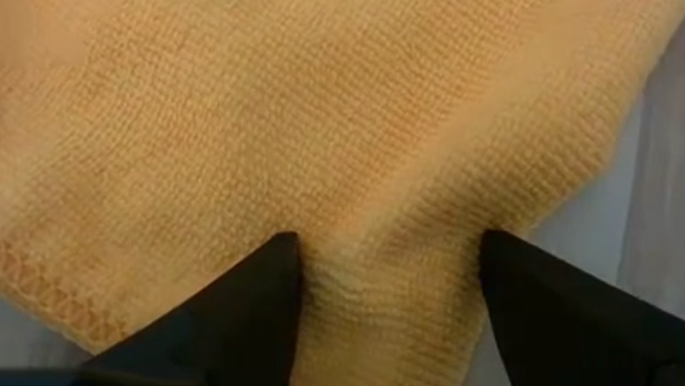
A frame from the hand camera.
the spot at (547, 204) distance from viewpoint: 10.8 cm
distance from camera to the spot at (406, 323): 10.5 cm
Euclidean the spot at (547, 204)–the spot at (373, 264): 3.6 cm
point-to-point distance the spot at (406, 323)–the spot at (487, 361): 1.9 cm
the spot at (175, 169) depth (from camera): 10.9 cm
